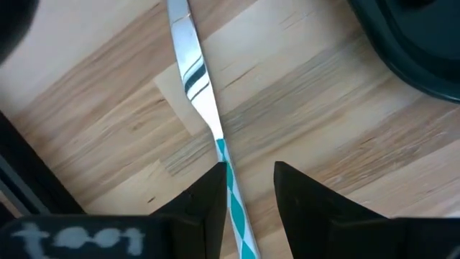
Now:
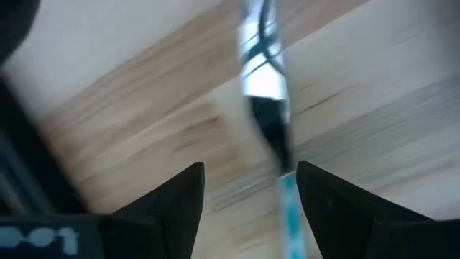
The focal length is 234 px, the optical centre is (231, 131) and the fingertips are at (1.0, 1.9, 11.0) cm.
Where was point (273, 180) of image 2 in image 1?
[212, 144]
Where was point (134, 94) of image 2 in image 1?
[92, 88]
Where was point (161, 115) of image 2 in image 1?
[117, 102]
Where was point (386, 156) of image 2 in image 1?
[290, 116]
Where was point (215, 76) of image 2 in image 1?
[156, 65]
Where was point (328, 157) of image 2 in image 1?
[251, 121]
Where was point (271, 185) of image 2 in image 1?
[211, 149]
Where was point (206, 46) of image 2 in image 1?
[146, 41]
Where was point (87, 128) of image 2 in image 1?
[56, 120]
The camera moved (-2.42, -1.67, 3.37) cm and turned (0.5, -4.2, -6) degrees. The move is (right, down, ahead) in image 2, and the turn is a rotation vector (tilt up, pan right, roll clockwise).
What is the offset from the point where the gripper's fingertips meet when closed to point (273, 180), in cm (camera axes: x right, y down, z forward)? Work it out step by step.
In image 1: (212, 144)
Lens distortion: small
Without the rotation = (212, 144) rotated by (-0.5, 4.2, 6) degrees = (228, 145)
Parallax in x = 228 − 273 = -45 px
Pixels from centre = 228 − 231 = -3 px
Depth = (focal length × move right − pixels from centre × move ahead) / parallax = (234 × (-2.42) − (-3) × 3.37) / (-45) = (-566.28 − (-10.11)) / (-45) = -556.17 / (-45) = 12.4 cm
Right of the camera = (x − centre x) × depth / focal length = (273 − 231) × 12.4 / 234 = 2.2 cm
Down from the camera = (y − centre y) × depth / focal length = (180 − 131) × 12.4 / 234 = 2.6 cm
Offset = (right, down, depth) − fingertips = (2.2, 2.6, 12.4) − (1.0, 1.9, 11.0) = (1.2, 0.7, 1.4) cm
Would the fingertips close on that exact spot? maybe
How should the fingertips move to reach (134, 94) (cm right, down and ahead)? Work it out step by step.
In image 1: (92, 88)
Lens distortion: small
Without the rotation = (92, 88) rotated by (-0.5, 4.2, 6) degrees = (119, 79)
Parallax in x = 119 − 134 = -15 px
Pixels from centre = 119 − 231 = -112 px
Depth = (focal length × move right − pixels from centre × move ahead) / parallax = (234 × (-2.42) − (-112) × 3.37) / (-15) = (-566.28 − (-377.44)) / (-15) = -188.84 / (-15) = 12.6 cm
Right of the camera = (x − centre x) × depth / focal length = (134 − 231) × 12.6 / 234 = -5.2 cm
Down from the camera = (y − centre y) × depth / focal length = (94 − 131) × 12.6 / 234 = -2.0 cm
Offset = (right, down, depth) − fingertips = (-5.2, -2.0, 12.6) − (1.0, 1.9, 11.0) = (-6.2, -3.9, 1.6) cm
Would the fingertips close on that exact spot? no
